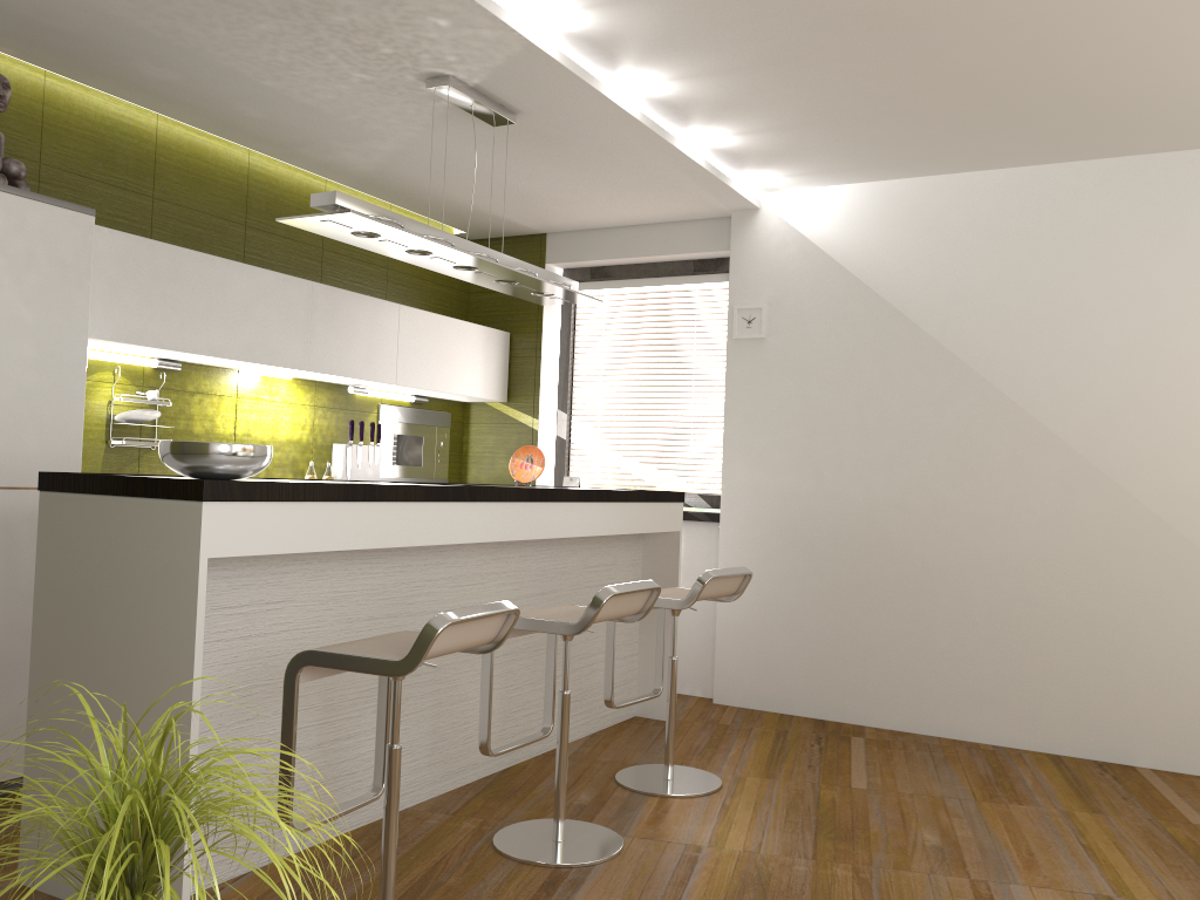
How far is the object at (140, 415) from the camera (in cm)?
440.0
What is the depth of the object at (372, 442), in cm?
560.3
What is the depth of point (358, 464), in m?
5.51
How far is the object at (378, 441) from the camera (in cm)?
564.8
